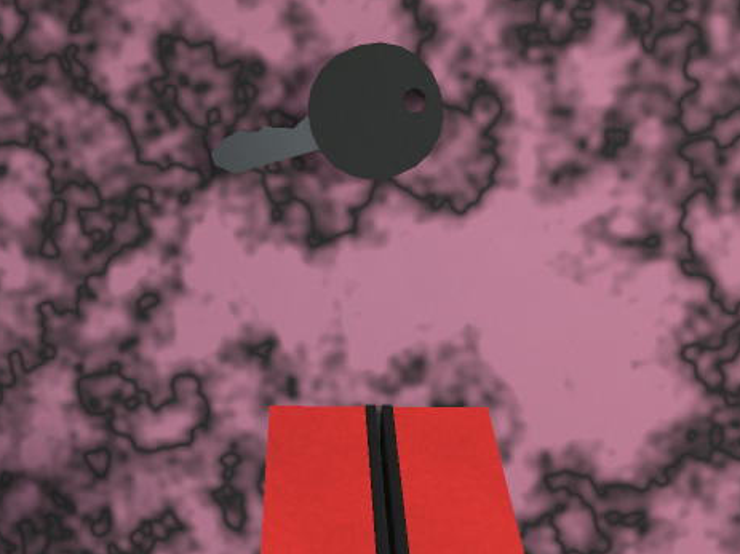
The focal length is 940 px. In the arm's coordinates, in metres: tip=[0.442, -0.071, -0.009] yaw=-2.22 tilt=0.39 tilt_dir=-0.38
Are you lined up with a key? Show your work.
Key: pixel (354, 118)
Going straight down, the gripper lands at: (383, 368)
Offset right in the picture ≈ -0.006 m
Offset up in the picture ≈ 0.044 m
Picture right, in the arm's axes = (cos(yaw), sin(yaw)) = (cos(-2.22), sin(-2.22)) = (-0.605, -0.797)
Picture up, in the arm's axes = (-sin(yaw), cos(yaw)) = (0.797, -0.605)
Move = offset right × picture right + offset up × picture up = -0.006 × (-0.605, -0.797) + 0.044 × (0.797, -0.605) = (0.039, -0.022) m
Goal = tip + move = (0.442, -0.071) + (0.039, -0.022) = (0.481, -0.093) m
Length of the move = √(0.039² + (-0.022)²) = 0.045 m
Lined up (within 0.02 m)? 0.045 ≥ 0.02, so no
